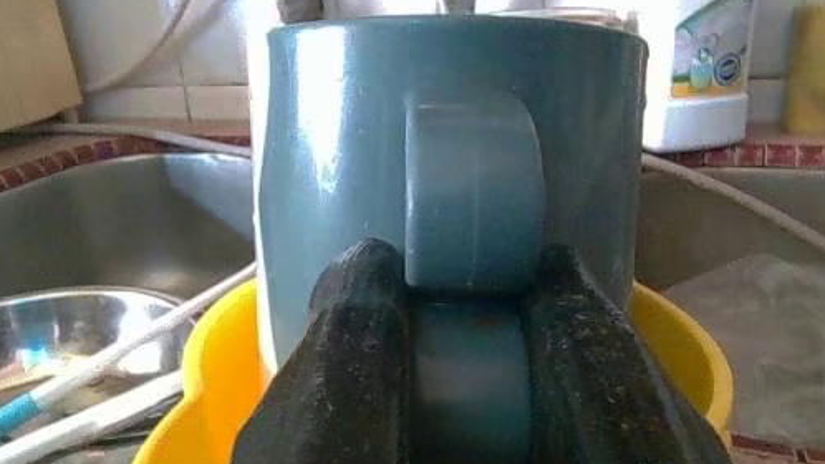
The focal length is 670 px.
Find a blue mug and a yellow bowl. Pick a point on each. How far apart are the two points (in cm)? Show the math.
Blue mug: at (451, 196), depth ≈ 8.0 cm
Yellow bowl: at (675, 347), depth ≈ 14.7 cm
Gap across the image ≈ 6.2 cm
Depth gap = 14.7 − 8.0 = 6.7 cm
Straight-line distance = √(gap across the image² + depth gap²) = √(6.2² + 6.7²) = 9.1 cm
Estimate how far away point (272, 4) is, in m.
0.634
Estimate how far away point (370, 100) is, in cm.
10.5
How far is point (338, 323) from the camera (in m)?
0.076
